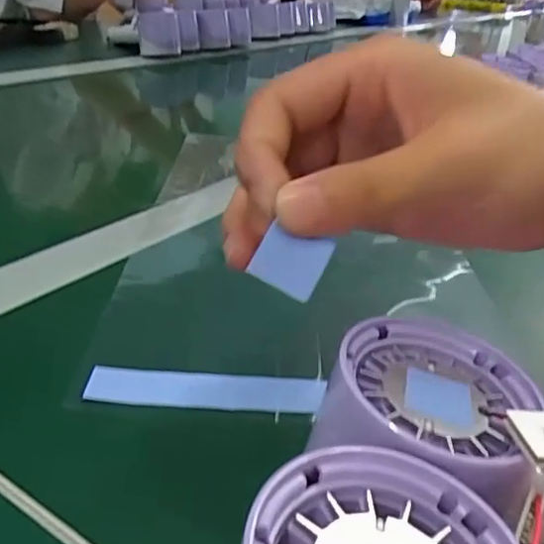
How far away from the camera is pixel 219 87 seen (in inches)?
41.71

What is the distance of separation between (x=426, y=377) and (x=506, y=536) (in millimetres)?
59

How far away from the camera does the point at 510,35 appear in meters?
2.34

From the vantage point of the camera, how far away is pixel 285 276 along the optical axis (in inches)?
6.88

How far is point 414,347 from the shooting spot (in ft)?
0.66

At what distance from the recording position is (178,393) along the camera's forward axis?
255mm

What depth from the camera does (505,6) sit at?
231.2 cm

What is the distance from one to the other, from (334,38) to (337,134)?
3.958 ft

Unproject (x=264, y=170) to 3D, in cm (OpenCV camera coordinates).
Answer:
(-0.2, -3.0, 17.7)

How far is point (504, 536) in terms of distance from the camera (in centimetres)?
13.6

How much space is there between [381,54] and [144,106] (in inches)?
38.42

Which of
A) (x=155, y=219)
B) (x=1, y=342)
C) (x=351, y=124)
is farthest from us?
(x=155, y=219)

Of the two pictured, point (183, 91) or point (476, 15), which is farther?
point (476, 15)

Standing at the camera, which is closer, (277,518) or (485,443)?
(277,518)

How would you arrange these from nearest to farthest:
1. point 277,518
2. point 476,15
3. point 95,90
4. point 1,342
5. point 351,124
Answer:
point 277,518 < point 351,124 < point 1,342 < point 95,90 < point 476,15

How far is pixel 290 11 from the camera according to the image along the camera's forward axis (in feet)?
4.04

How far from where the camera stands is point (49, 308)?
31.6 cm

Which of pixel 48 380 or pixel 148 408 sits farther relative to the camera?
pixel 48 380

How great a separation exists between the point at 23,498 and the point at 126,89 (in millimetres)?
927

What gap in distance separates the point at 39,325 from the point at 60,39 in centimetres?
83.9

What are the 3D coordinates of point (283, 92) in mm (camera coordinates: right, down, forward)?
(4, -55, 184)

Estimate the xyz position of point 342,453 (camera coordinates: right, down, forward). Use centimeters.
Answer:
(1.7, 4.4, 14.7)

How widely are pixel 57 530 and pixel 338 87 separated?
16.6 cm
